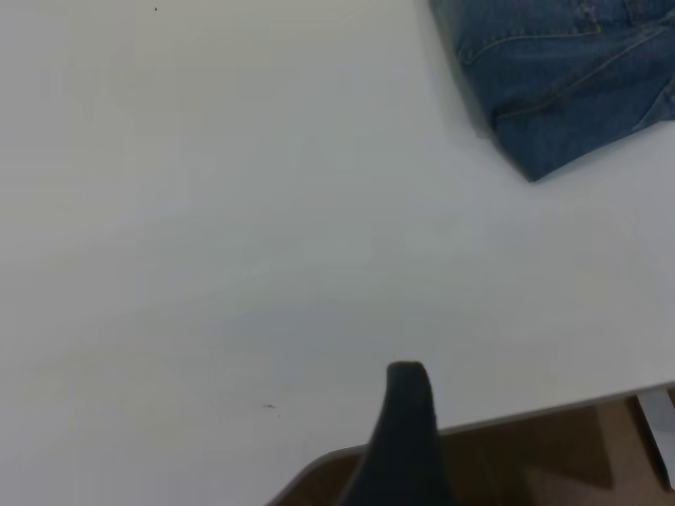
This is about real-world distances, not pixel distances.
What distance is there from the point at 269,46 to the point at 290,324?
27.0cm

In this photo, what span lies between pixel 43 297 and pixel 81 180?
0.099m

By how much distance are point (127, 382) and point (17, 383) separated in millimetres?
66

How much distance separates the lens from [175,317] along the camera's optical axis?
0.425 meters

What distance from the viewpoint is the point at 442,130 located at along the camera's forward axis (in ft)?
1.704

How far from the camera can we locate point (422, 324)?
0.424 m

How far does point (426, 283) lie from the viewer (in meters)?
0.442

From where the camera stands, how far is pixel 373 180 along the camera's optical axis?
1.609ft

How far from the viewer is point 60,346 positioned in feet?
1.352

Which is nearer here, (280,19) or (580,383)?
(580,383)

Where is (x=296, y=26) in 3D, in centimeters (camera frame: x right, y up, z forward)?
(-4.3, 20.9, 58.0)

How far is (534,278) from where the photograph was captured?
0.445m

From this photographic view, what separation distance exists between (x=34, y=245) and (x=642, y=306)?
0.416m

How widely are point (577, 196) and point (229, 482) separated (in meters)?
0.316

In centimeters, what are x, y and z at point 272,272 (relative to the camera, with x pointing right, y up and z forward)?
(-5.0, -0.8, 44.6)

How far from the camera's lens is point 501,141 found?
49.5 centimetres

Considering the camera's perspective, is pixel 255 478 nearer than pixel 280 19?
Yes

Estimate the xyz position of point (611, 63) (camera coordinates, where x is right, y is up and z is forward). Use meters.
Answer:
(0.204, 0.151, 0.499)

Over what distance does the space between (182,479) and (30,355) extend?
130 mm

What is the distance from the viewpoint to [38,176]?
1.587 feet

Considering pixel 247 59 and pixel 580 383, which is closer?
pixel 580 383
